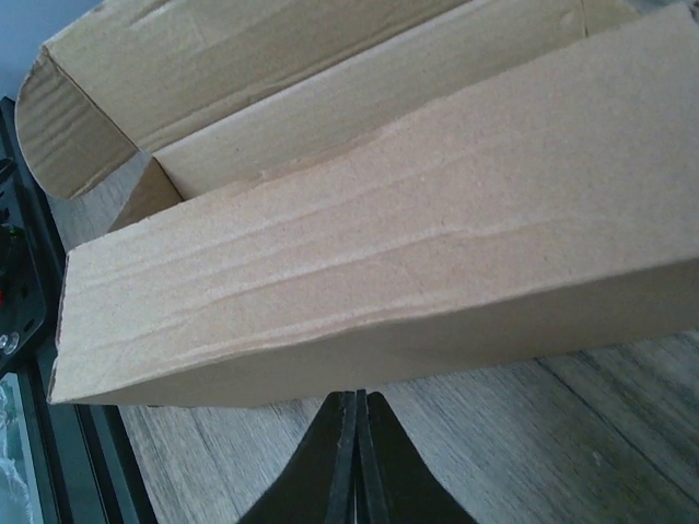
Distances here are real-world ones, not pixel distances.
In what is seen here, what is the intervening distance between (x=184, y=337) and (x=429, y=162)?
0.242 ft

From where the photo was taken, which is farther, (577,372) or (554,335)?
(577,372)

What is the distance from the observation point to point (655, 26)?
0.081m

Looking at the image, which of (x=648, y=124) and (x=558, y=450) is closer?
(x=648, y=124)

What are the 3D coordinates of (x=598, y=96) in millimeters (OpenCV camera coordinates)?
(48, -32, 82)

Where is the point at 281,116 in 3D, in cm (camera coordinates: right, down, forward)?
(-2.6, -5.6, 16.4)

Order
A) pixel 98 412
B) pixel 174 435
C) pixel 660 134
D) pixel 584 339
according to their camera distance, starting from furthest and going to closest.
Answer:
pixel 98 412 > pixel 174 435 > pixel 584 339 > pixel 660 134

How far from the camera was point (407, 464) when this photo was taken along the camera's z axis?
6.2cm

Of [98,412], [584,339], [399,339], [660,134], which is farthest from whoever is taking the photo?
[98,412]

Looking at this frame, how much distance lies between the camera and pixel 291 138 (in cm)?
17.0

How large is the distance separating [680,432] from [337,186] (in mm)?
131

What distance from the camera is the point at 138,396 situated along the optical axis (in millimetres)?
128

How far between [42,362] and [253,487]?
0.644ft

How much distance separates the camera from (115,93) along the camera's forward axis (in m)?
0.160

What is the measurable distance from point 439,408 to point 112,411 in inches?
7.49

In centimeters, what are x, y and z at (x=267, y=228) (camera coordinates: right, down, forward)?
(-2.1, -0.9, 10.8)

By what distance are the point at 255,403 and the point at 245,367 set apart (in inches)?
3.19

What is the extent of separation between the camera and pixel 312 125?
0.543 feet

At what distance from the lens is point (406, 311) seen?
0.086m

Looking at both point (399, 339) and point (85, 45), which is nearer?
point (399, 339)

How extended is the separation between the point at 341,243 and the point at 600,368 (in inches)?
4.32

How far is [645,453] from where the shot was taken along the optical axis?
0.133m

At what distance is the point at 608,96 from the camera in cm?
8.1
